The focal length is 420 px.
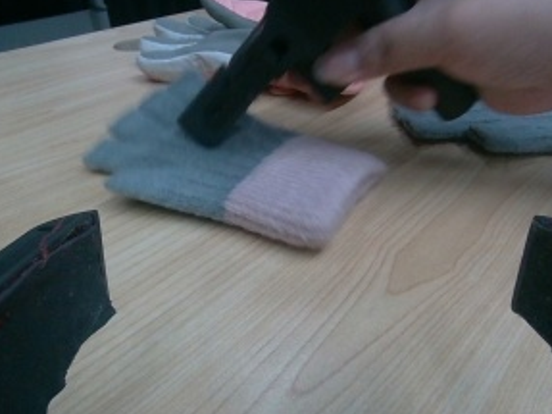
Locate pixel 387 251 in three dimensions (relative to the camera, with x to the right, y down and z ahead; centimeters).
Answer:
(5.0, 2.0, 18.9)

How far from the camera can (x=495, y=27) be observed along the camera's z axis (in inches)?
6.71

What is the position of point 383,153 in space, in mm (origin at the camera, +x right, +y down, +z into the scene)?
(67, -33, 260)

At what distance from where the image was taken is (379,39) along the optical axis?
0.611 feet

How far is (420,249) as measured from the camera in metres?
0.190

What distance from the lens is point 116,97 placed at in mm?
337

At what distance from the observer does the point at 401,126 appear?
0.954ft

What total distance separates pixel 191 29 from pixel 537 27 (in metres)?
0.300

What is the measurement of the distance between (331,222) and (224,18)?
254 millimetres

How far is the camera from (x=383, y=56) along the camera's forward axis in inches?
7.43

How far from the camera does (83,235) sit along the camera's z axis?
0.079m

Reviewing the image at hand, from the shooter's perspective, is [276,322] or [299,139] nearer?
[276,322]

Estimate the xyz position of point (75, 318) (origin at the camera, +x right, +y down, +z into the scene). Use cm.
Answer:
(-3.7, 2.1, 7.6)

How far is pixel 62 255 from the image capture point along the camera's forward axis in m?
0.072

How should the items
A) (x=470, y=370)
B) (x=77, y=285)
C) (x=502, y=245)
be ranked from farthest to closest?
(x=502, y=245), (x=470, y=370), (x=77, y=285)

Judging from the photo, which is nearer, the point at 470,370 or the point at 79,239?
the point at 79,239

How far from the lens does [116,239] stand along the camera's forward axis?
195 mm

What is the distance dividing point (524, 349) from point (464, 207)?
0.279 feet

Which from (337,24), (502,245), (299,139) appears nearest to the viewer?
(337,24)

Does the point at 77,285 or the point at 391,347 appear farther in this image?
the point at 391,347

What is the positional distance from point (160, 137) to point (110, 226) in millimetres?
61

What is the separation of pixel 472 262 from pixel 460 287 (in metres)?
0.018

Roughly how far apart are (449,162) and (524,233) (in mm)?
68
